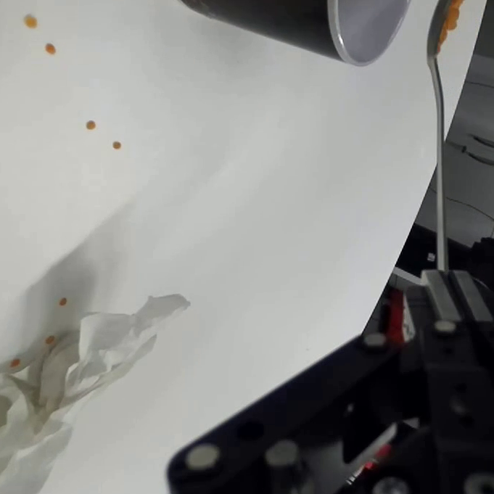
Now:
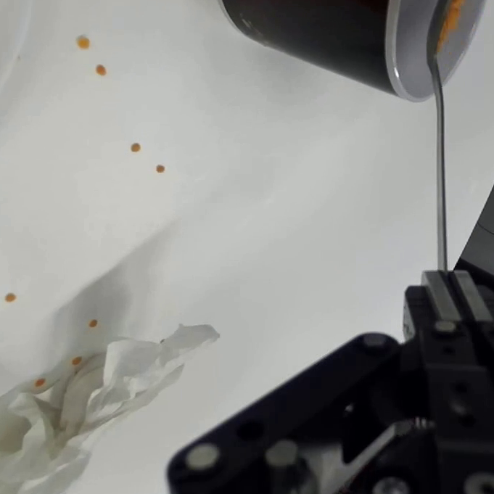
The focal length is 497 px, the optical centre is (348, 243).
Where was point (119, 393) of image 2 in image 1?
[95, 367]
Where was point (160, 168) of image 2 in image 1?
[117, 145]
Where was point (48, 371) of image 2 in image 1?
[22, 350]
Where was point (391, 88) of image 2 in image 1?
[336, 54]
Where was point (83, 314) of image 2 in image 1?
[53, 293]
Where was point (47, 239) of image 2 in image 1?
[11, 220]
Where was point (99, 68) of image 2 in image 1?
[49, 47]
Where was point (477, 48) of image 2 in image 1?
[417, 13]
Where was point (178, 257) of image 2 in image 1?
[141, 232]
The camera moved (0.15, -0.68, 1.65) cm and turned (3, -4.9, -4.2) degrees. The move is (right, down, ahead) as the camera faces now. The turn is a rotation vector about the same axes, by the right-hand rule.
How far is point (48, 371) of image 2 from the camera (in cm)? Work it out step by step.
Match in image 1: (22, 350)
Lens distortion: small
With the camera's turn undone = (22, 350) rotated by (-3, 4.9, 4.2) degrees = (69, 350)
Shift in x = 69 - 48 = 21 px
Pixels from centre = 69 - 348 = -279 px
Depth = (focal length · move right - pixels from centre · move ahead) / shift = (497 · 0.15 - (-279) · 1.65) / 21 = (74.55 - (-460.35)) / 21 = 534.9 / 21 = 25.5 cm
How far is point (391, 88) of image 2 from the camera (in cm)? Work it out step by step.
Match in image 1: (336, 54)
Lens distortion: small
With the camera's turn undone = (336, 54) rotated by (-3, 4.9, 4.2) degrees = (391, 84)
Shift in y = 84 - 88 = -4 px, too small to triangulate
Estimated depth ≈ 21.5 cm
